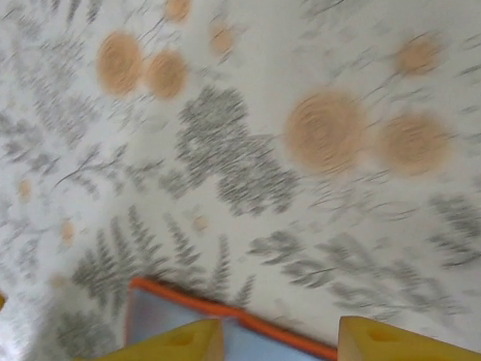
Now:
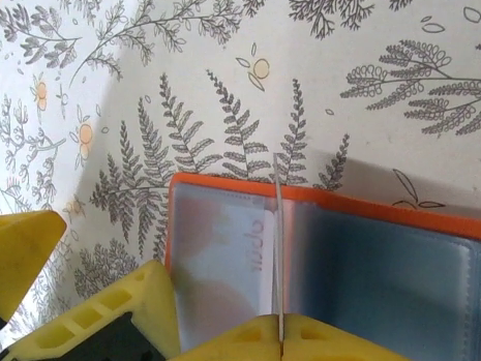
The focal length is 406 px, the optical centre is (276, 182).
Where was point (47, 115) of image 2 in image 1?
[30, 207]
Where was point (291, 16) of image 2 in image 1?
[219, 196]
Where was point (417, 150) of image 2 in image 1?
[288, 292]
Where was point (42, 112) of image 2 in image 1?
[26, 203]
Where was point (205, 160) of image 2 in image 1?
[162, 271]
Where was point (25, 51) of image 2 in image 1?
[8, 151]
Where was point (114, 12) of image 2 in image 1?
[92, 150]
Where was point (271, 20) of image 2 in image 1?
[207, 194]
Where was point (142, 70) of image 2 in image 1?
[114, 198]
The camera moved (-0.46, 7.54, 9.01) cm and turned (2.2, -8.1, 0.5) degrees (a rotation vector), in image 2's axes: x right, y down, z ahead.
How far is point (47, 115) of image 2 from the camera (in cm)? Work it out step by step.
In image 1: (30, 207)
Lens distortion: small
Corrected for the turn = (30, 207) rotated by (-2.2, 8.1, -0.5) degrees = (102, 222)
Shift in y = 222 - 115 = 107 px
Pixels from centre = 222 - 182 = 40 px
Depth = (focal length * move down - pixels from centre * move ahead) / shift = (406 * 7.54 - 40 * 9.01) / 107 = (3061.24 - 360.4) / 107 = 2700.84 / 107 = 25.2 cm
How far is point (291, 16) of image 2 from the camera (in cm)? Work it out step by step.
In image 1: (219, 196)
Lens distortion: small
Corrected for the turn = (219, 196) rotated by (-2.2, 8.1, -0.5) degrees = (277, 212)
Shift in y = 212 - 16 = 196 px
Pixels from centre = 212 - 182 = 30 px
Depth = (focal length * move down - pixels from centre * move ahead) / shift = (406 * 7.54 - 30 * 9.01) / 196 = (3061.24 - 270.3) / 196 = 2790.94 / 196 = 14.2 cm
